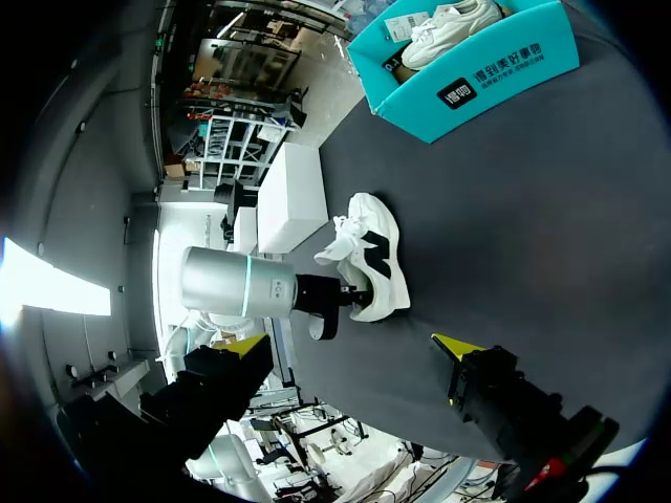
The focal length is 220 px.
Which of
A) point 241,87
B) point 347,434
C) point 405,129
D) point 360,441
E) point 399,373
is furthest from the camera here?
point 241,87

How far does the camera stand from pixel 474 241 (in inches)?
12.97

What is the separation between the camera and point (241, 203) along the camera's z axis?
3.32 m

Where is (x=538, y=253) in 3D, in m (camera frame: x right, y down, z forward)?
(0.276, -0.007, 0.238)

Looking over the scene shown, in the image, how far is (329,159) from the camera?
693 mm

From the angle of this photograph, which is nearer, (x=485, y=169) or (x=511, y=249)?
(x=511, y=249)

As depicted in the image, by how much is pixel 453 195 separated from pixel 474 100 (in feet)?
0.60

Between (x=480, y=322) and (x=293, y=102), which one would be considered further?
(x=293, y=102)

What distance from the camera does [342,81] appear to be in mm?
2031

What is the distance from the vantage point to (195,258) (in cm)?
26.1

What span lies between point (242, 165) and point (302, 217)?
4.16 metres

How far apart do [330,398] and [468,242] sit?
74.4 centimetres

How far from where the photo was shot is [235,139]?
352.8cm

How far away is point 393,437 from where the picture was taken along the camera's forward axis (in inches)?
54.47

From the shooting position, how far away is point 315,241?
0.78 metres

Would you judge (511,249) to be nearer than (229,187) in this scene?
Yes

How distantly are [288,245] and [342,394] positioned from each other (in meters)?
0.61

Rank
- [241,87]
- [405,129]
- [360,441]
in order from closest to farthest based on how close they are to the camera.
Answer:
[405,129] → [360,441] → [241,87]

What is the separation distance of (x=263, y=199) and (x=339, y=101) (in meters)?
2.00

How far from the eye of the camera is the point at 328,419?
71.86 inches

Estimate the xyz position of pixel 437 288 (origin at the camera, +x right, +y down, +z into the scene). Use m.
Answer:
(0.163, 0.058, 0.390)

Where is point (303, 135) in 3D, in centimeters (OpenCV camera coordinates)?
(-69.9, -178.9, 281.7)

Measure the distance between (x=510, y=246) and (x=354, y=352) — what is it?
0.49 meters
